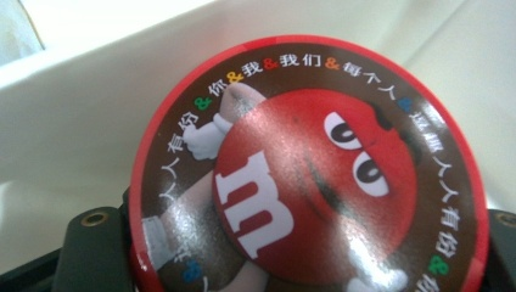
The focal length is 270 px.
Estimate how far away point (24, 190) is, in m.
0.068
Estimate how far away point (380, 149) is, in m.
0.061
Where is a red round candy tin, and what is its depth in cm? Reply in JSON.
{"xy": [307, 191], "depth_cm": 5.8}
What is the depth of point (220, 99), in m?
0.064
